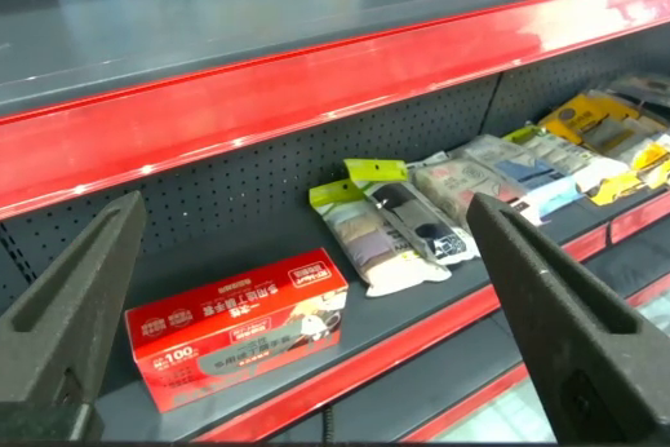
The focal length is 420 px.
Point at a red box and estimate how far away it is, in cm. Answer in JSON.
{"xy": [235, 327], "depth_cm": 44.1}
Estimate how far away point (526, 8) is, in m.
0.28
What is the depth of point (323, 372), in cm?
53.5
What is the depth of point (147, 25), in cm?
23.7
